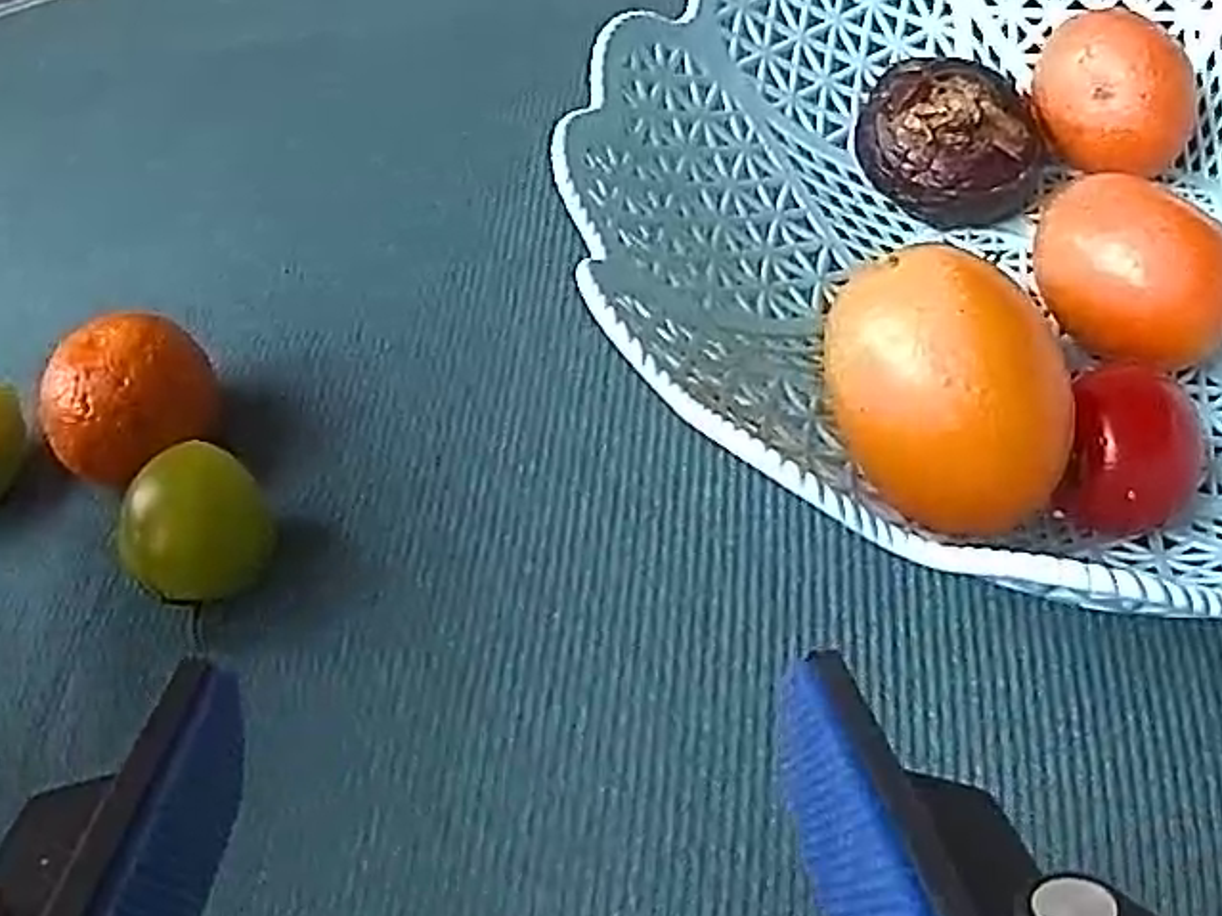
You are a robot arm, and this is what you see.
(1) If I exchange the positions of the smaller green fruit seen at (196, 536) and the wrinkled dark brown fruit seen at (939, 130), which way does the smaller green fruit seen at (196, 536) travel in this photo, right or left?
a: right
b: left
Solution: a
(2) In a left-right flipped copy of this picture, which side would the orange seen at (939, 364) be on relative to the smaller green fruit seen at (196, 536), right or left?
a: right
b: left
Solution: b
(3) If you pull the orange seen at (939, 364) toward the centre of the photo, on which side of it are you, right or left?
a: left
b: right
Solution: a
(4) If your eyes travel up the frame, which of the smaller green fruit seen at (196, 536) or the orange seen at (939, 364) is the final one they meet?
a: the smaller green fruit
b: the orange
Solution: b
